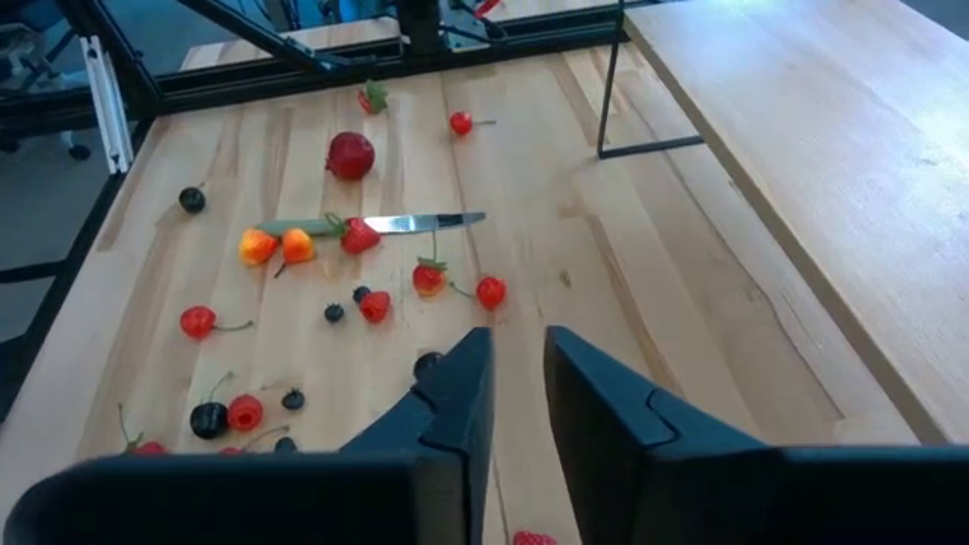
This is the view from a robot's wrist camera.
- the knife located at (426, 221) ahead of fingertips along the tool axis: 13.9 inches.
- required lateral move for the knife located at (426, 221): Left.
